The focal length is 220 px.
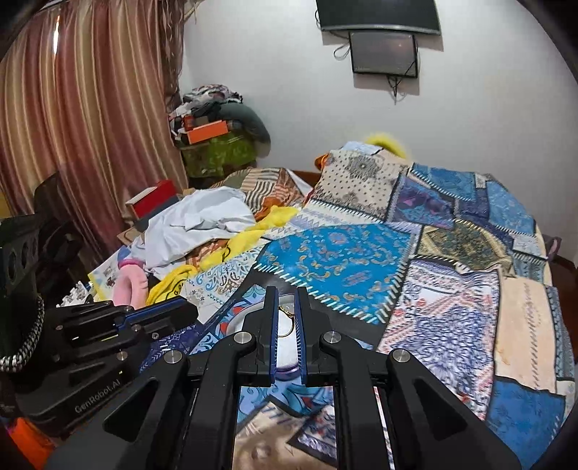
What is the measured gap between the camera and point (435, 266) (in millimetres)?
291

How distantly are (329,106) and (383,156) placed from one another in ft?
2.873

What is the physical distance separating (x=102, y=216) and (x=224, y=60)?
1.554m

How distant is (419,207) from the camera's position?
54.8 centimetres

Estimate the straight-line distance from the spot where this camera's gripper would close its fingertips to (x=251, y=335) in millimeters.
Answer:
53

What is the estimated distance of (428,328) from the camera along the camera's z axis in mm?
208

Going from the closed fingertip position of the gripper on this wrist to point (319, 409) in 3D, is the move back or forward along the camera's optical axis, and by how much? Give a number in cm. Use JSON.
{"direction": "forward", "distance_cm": 2.6}

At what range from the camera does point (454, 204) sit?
51.6 cm

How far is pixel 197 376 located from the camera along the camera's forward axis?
2.43 inches

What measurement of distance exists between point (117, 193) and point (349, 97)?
5.743 feet

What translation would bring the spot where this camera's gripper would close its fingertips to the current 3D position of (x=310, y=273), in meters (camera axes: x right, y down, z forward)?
(0.040, 0.013, 0.194)

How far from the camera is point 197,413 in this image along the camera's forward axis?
0.141ft

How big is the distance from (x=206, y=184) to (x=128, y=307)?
164.5 cm

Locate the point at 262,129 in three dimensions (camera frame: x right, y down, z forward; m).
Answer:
(-0.142, -0.819, 1.530)

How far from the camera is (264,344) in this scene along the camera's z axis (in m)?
0.075

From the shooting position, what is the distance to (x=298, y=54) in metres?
1.115

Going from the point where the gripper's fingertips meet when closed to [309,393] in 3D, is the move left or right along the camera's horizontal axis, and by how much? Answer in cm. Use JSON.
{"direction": "right", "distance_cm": 2.7}

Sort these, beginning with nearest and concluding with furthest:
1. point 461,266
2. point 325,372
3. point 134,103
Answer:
point 325,372
point 461,266
point 134,103

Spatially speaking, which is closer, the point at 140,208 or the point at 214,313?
the point at 214,313

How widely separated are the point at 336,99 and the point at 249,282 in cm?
137.4

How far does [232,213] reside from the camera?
0.838 meters

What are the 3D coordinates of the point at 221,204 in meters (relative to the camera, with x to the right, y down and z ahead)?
(-0.257, -0.150, 0.917)

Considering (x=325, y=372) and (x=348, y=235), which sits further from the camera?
(x=348, y=235)

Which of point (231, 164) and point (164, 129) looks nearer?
point (231, 164)

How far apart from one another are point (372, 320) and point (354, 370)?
0.732 feet

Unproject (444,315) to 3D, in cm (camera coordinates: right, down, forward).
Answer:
(20.3, 9.5, 21.2)

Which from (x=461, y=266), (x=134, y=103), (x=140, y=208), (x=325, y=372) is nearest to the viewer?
(x=325, y=372)
